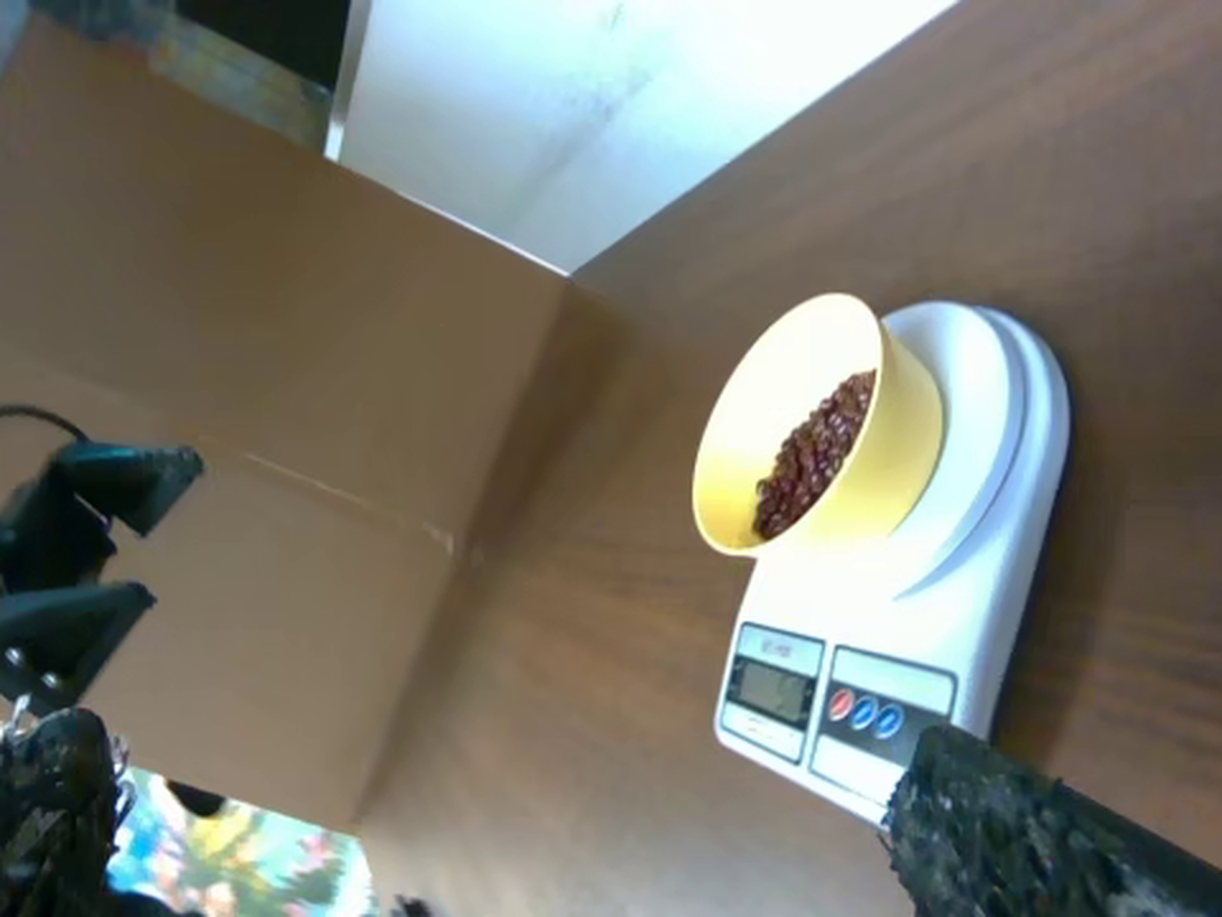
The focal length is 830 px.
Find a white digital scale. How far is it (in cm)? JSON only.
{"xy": [877, 625], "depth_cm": 33.8}
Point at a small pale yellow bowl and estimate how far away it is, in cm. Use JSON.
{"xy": [826, 342], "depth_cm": 37.9}
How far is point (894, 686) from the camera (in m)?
0.320
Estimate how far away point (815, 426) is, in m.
0.394
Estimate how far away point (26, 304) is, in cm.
101.0
